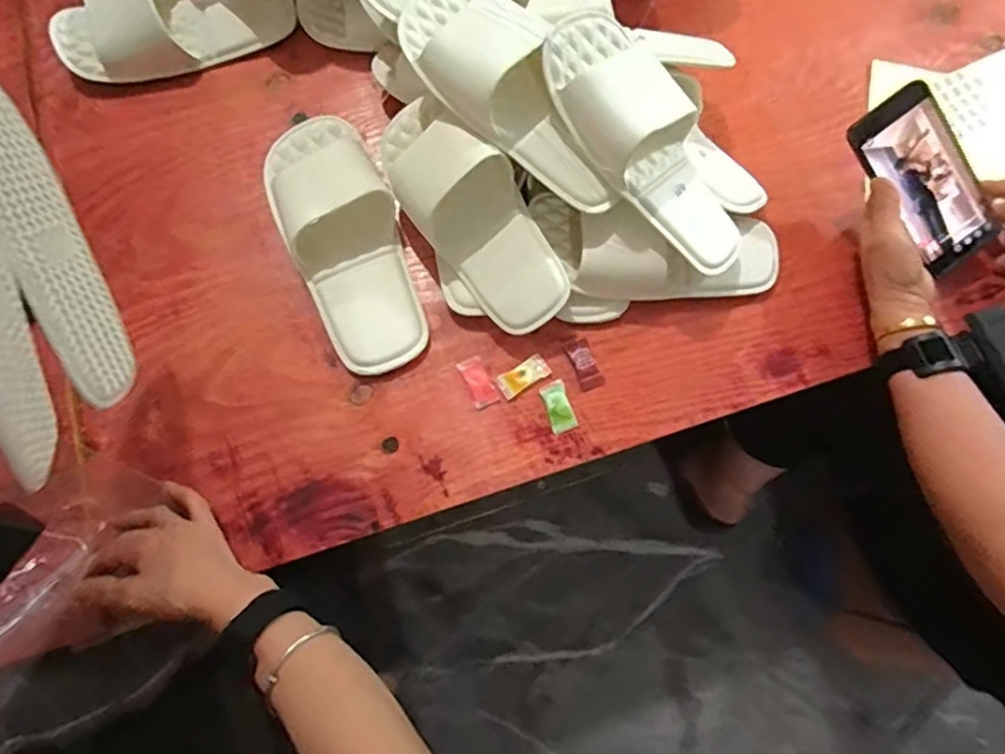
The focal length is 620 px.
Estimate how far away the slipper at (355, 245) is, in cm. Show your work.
Edges: (292, 126), (406, 365)
Actual size across the line of sight ~ 24.3 cm
Size in pixels = sqrt((406 - 292)**2 + (365 - 126)**2) = 265 px
Distance = focal length * actual size / size in pixels = 620 * 24.3 / 265 = 56.9 cm
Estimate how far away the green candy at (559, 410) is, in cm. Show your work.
Edges: (549, 383), (567, 432)
Actual size across the line of sight ~ 4.6 cm
Size in pixels = sqrt((567 - 549)**2 + (432 - 383)**2) = 52 px
Distance = focal length * actual size / size in pixels = 620 * 4.6 / 52 = 54.8 cm
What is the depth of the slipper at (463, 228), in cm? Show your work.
Edges: (411, 102), (528, 333)
Actual size across the line of sight ~ 22.4 cm
Size in pixels = sqrt((528 - 411)**2 + (333 - 102)**2) = 259 px
Distance = focal length * actual size / size in pixels = 620 * 22.4 / 259 = 53.6 cm
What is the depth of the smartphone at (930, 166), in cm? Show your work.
Edges: (881, 102), (966, 256)
Actual size across the line of sight ~ 15.5 cm
Size in pixels = sqrt((966 - 881)**2 + (256 - 102)**2) = 176 px
Distance = focal length * actual size / size in pixels = 620 * 15.5 / 176 = 54.6 cm
